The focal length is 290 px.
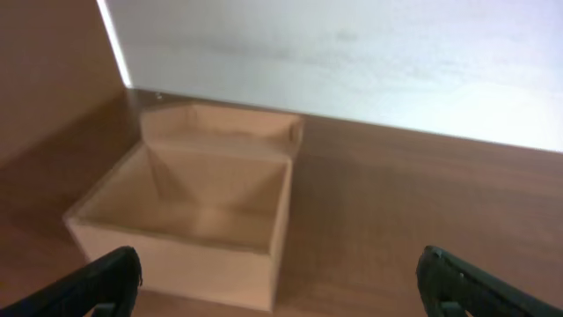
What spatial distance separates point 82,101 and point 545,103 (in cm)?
91.2

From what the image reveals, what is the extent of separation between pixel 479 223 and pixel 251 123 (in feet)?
1.229

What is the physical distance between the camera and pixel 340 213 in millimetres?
415

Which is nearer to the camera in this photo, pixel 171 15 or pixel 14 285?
pixel 14 285

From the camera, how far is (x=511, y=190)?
465 millimetres

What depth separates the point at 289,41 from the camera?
57.2 centimetres

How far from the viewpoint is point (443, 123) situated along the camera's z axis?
58.5 centimetres

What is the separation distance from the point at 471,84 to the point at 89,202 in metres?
0.626

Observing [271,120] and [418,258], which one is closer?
[418,258]

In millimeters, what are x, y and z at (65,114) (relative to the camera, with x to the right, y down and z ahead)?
(-441, -90, 574)

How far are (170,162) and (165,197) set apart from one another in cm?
7.1

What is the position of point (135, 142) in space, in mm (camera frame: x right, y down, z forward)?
(-283, -33, 544)

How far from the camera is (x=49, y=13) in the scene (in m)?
0.518

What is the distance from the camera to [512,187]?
1.538 ft

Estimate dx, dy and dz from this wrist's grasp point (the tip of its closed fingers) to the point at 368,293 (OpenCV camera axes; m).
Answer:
(0.097, 0.118, 0.225)

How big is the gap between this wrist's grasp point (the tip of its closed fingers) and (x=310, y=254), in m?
0.280

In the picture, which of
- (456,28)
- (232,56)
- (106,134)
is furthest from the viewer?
(232,56)

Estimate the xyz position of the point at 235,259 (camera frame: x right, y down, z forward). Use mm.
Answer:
(-41, 86, 246)

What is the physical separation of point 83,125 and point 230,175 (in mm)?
421

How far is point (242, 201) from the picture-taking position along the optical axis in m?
0.394

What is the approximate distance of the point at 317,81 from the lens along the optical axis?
23.82 inches

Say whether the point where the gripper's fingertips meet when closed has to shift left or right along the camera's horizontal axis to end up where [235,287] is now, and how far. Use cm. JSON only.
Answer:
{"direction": "left", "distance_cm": 4.5}

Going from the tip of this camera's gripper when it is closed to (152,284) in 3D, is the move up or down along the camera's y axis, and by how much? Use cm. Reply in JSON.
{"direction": "down", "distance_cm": 10.1}

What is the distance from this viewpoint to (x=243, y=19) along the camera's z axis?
0.570 metres

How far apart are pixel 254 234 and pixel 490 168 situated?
43.8cm

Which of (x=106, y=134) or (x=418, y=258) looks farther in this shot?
(x=106, y=134)

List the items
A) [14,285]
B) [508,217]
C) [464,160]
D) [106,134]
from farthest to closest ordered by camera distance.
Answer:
[106,134], [464,160], [508,217], [14,285]
